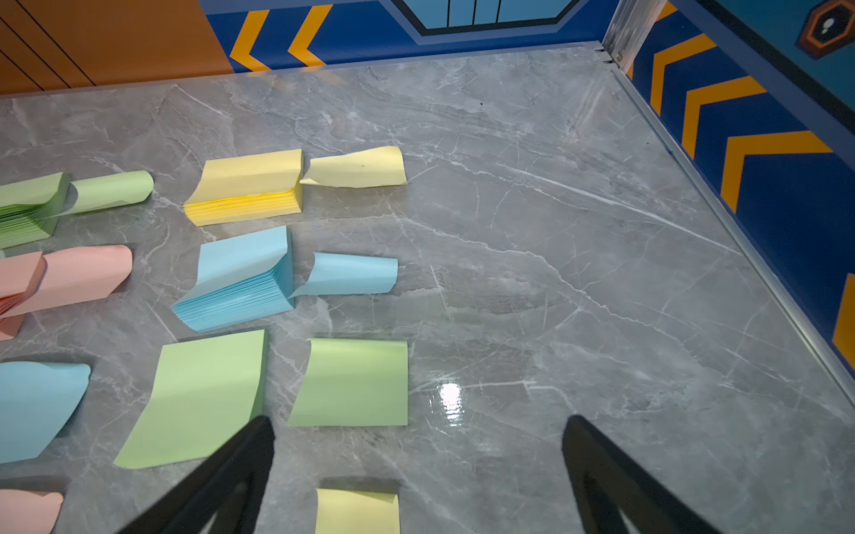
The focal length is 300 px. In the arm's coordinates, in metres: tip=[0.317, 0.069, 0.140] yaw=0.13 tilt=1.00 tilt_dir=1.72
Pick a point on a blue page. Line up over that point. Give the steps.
Blue page: at (343, 275)
Going straight down, the gripper lands at: (425, 442)
Gap right in the picture: about -0.070 m
Gap up in the picture: about 0.117 m
Picture right, in the arm's axes = (cos(yaw), sin(yaw)) = (cos(0.13), sin(0.13)) = (0.992, 0.130)
Picture up, in the arm's axes = (-sin(yaw), cos(yaw)) = (-0.130, 0.992)
Move = gap right * picture right + gap up * picture up = -0.070 * (0.992, 0.130) + 0.117 * (-0.130, 0.992) = (-0.085, 0.107) m
New position = tip + move = (0.317, 0.069) + (-0.085, 0.107) = (0.232, 0.176) m
Length of the move = sqrt((-0.085)^2 + 0.107^2) = 0.137 m
Already lined up (within 0.02 m)? 0.137 >= 0.02, so no
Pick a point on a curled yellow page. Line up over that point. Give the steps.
Curled yellow page: at (372, 167)
Going straight down, the gripper lands at: (425, 442)
Gap right in the picture: about -0.056 m
Gap up in the picture: about 0.240 m
Picture right, in the arm's axes = (cos(yaw), sin(yaw)) = (cos(0.13), sin(0.13)) = (0.992, 0.130)
Picture up, in the arm's axes = (-sin(yaw), cos(yaw)) = (-0.130, 0.992)
Move = gap right * picture right + gap up * picture up = -0.056 * (0.992, 0.130) + 0.240 * (-0.130, 0.992) = (-0.087, 0.231) m
New position = tip + move = (0.317, 0.069) + (-0.087, 0.231) = (0.230, 0.300) m
Length of the move = sqrt((-0.087)^2 + 0.231^2) = 0.247 m
Already lined up (within 0.02 m)? 0.247 >= 0.02, so no
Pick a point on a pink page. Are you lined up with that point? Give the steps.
Pink page: at (87, 271)
Going straight down, the gripper lands at: (425, 442)
Gap right in the picture: about -0.298 m
Gap up in the picture: about 0.120 m
Picture right, in the arm's axes = (cos(yaw), sin(yaw)) = (cos(0.13), sin(0.13)) = (0.992, 0.130)
Picture up, in the arm's axes = (-sin(yaw), cos(yaw)) = (-0.130, 0.992)
Move = gap right * picture right + gap up * picture up = -0.298 * (0.992, 0.130) + 0.120 * (-0.130, 0.992) = (-0.311, 0.080) m
New position = tip + move = (0.317, 0.069) + (-0.311, 0.080) = (0.006, 0.149) m
Length of the move = sqrt((-0.311)^2 + 0.080^2) = 0.321 m
Lined up (within 0.02 m)? 0.321 >= 0.02, so no
